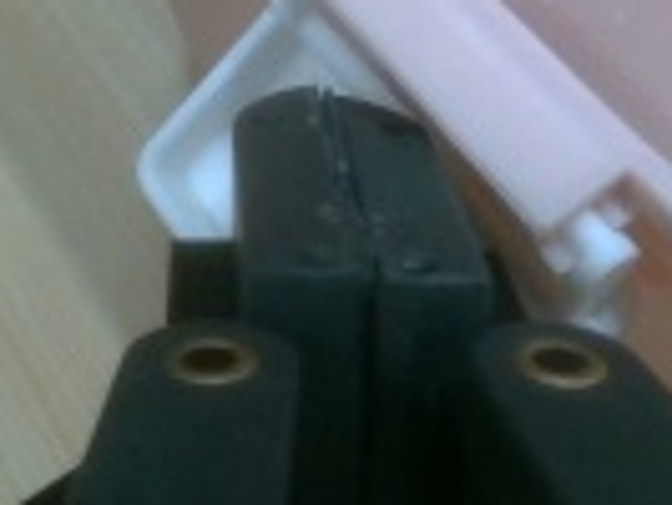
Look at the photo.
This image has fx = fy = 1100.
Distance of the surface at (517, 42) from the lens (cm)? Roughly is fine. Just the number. 9
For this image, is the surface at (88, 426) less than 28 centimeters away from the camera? yes
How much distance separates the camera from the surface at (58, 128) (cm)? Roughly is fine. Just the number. 23
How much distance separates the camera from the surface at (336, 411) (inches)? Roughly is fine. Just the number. 3
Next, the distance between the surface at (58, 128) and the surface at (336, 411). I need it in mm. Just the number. 171
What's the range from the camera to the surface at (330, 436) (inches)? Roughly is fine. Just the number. 3
